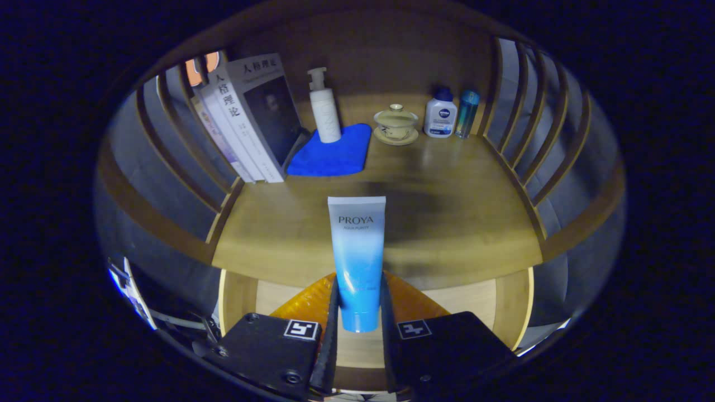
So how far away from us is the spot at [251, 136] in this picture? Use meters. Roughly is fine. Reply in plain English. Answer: The z-distance from the camera to the spot at [251, 136] is 0.21 m.
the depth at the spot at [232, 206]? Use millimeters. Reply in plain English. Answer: The range from the camera to the spot at [232, 206] is 266 mm.
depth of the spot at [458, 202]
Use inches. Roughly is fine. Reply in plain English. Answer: In this image, the depth of the spot at [458, 202] is roughly 9 in.
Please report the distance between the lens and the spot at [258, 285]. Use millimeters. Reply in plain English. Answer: In camera coordinates, the spot at [258, 285] has a depth of 280 mm.
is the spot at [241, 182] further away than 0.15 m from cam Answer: Yep.
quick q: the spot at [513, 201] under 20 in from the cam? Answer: Yep.
